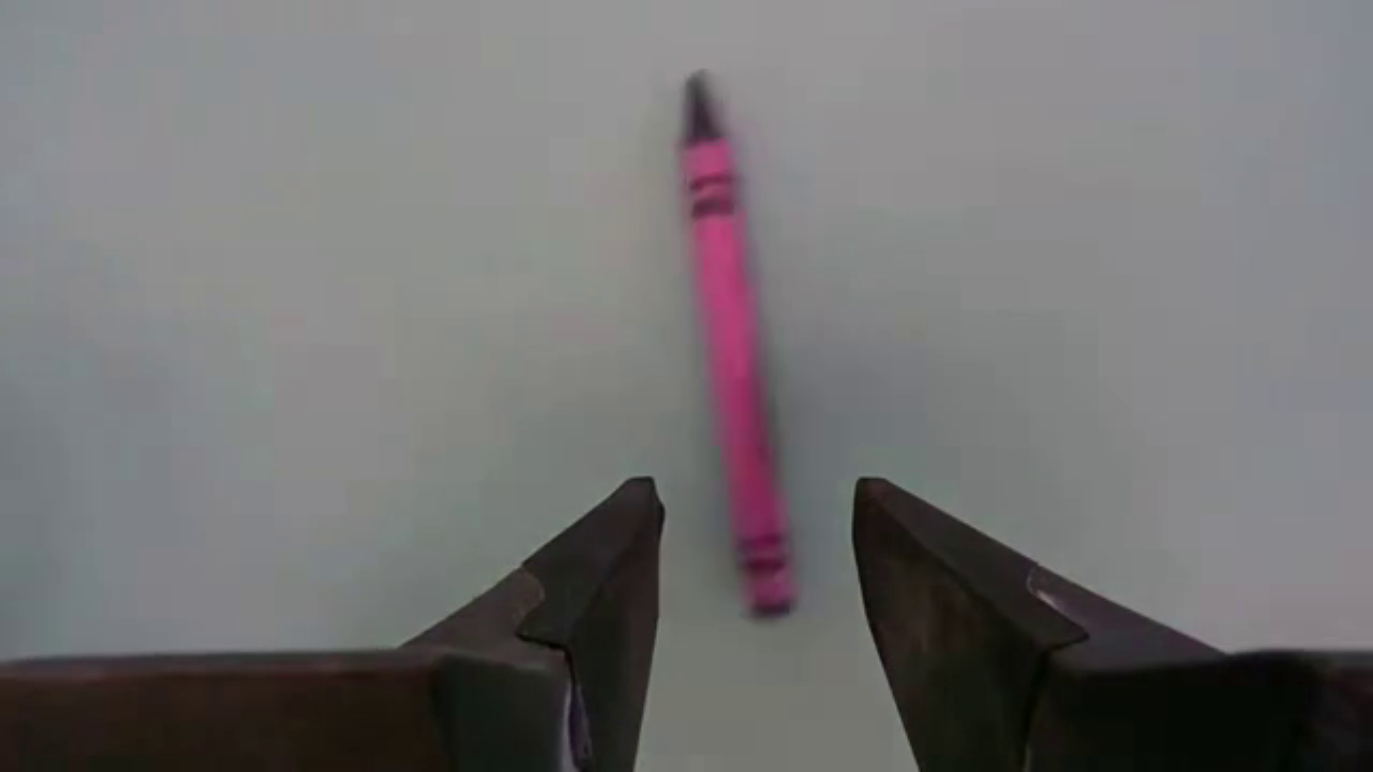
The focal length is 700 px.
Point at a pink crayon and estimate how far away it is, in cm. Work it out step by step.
Position in the image: (730, 346)
Opposite edges: (695, 76), (772, 615)
Apparent size = sqrt((772 - 695)^2 + (615 - 76)^2) = 544 px
True size ≈ 8.1 cm
Distance from the camera = focal length * true size / apparent size = 700 * 8.1 / 544 = 10.4 cm
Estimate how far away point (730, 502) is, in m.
0.10
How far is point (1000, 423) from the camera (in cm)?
10.3
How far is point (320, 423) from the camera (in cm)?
10.4
